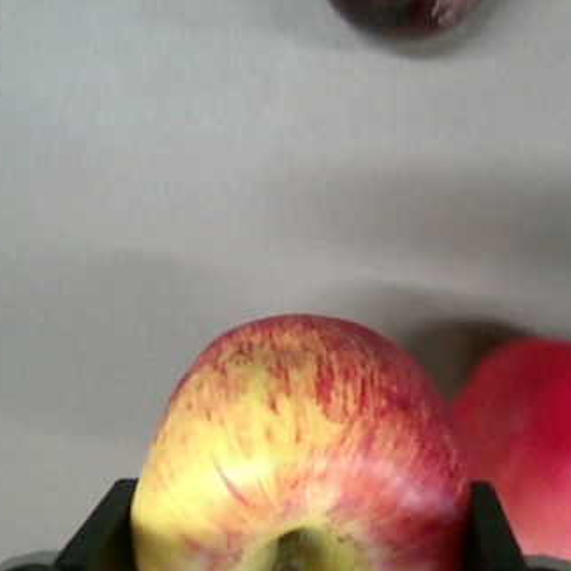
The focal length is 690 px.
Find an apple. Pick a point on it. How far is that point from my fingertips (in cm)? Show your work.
Where the fingertips would meet: at (302, 531), depth ≈ 16.4 cm
Apple: at (302, 496), depth ≈ 11.8 cm
Forward = object depth − fingertip depth = 11.8 − 16.4 = -4.6 cm
Right of the fingertips ≈ 0.3 cm
Down from the fingertips ≈ -2.4 cm
Straight-line distance = √(forward² + right² + down²) = √((-4.6)² + 0.3² + (-2.4)²) = 5.2 cm
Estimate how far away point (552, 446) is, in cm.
19.1
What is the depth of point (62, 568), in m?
0.12
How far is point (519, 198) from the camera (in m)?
0.25
